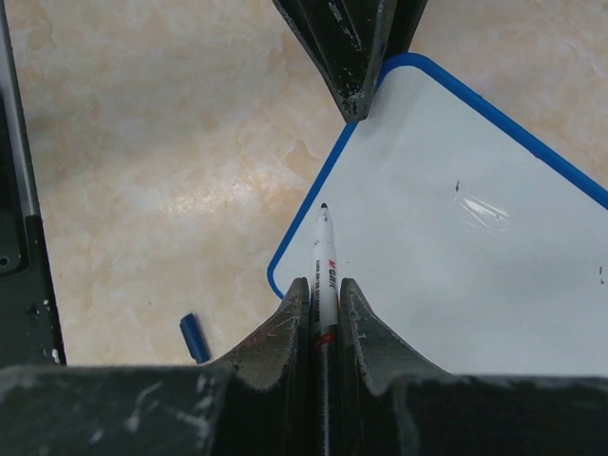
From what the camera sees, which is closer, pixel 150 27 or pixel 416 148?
pixel 416 148

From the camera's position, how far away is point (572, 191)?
192 mm

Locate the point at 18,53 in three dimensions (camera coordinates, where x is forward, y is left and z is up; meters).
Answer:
(0.443, 0.289, 0.178)

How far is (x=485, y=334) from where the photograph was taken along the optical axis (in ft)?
0.81

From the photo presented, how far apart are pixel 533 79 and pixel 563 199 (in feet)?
0.87

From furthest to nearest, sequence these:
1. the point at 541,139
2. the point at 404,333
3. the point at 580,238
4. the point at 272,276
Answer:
the point at 541,139 → the point at 272,276 → the point at 404,333 → the point at 580,238

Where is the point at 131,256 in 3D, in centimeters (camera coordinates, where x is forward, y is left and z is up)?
(38.0, 15.3, -2.5)

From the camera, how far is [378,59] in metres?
0.19

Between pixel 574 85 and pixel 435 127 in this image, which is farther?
pixel 574 85

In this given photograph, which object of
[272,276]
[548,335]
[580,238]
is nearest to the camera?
[580,238]

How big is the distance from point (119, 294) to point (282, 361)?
1.111 ft

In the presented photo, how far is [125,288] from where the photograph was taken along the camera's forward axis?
1.225 feet

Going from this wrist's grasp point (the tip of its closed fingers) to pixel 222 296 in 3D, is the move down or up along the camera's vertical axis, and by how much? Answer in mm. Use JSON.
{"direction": "down", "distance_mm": 39}

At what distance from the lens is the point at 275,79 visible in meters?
0.42

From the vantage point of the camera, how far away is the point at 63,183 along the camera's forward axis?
403 millimetres

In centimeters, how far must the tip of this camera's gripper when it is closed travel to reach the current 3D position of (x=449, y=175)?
11.7

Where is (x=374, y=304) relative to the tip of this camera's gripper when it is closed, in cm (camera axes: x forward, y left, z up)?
(14.0, -4.1, -3.3)

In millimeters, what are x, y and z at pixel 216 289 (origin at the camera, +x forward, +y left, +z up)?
(367, 76, -54)

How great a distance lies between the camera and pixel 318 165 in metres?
0.39

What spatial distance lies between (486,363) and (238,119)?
305 mm

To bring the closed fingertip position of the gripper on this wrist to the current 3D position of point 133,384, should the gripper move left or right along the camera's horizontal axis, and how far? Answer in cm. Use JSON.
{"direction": "left", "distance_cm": 2.3}

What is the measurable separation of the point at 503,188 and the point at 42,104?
43.5 cm

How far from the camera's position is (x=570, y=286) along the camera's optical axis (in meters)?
0.21

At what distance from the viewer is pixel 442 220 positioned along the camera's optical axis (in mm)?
237

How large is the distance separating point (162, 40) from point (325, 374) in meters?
0.43

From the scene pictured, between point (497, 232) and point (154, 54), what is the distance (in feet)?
1.25

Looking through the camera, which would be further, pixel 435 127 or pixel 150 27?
pixel 150 27
